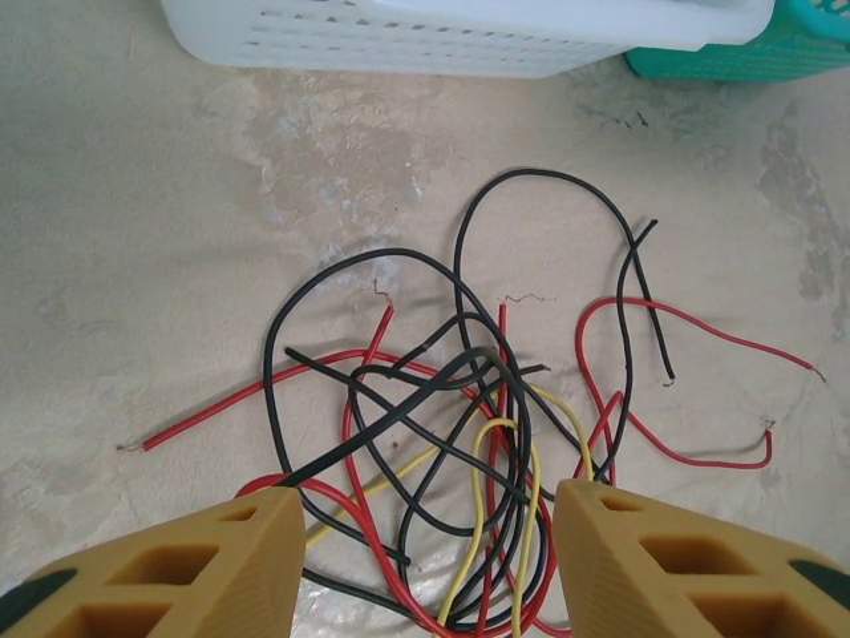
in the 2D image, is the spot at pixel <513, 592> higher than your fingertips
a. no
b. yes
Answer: a
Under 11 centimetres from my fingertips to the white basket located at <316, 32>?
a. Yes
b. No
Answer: b
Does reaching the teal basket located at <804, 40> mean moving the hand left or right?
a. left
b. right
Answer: b
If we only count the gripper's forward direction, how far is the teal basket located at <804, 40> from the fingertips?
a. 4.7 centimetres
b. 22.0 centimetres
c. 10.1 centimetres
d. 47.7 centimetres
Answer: b
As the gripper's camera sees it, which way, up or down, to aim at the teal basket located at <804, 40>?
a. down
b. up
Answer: b
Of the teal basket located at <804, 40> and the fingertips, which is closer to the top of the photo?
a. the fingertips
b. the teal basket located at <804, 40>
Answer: b
